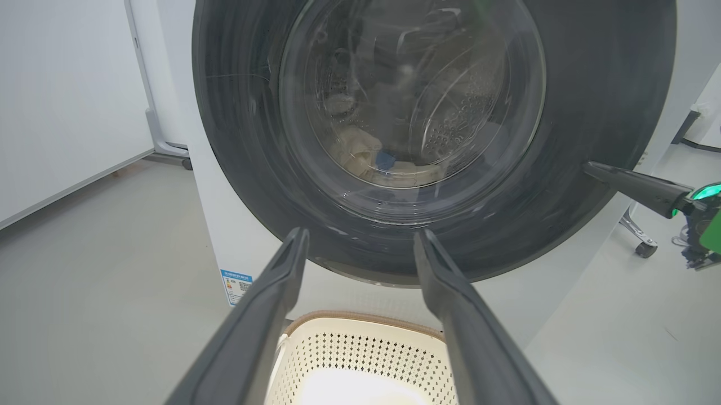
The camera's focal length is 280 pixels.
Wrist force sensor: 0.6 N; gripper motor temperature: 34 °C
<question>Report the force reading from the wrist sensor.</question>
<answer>The wrist force sensor reads 0.6 N.</answer>
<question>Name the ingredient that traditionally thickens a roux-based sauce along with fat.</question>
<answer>Flour</answer>
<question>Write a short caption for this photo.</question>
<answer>Robot gripper facing a front-loading washer</answer>
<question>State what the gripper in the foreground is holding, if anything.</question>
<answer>Nothing; it's empty.</answer>
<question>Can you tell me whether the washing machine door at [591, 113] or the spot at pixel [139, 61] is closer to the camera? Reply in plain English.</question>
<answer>That would be the washing machine door at [591, 113].</answer>
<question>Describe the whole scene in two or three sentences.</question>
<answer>A white front-loading washing machine with a large, dark-rimmed round door stands on a pale grey floor, with some laundry visible through the glass. A cream basket with a perforated side sits in front of it, below two dark gripper fingers. Part of another dark, pointed tool with a green section reaches in from the right, and a white board on a wheeled stand is at the left.</answer>
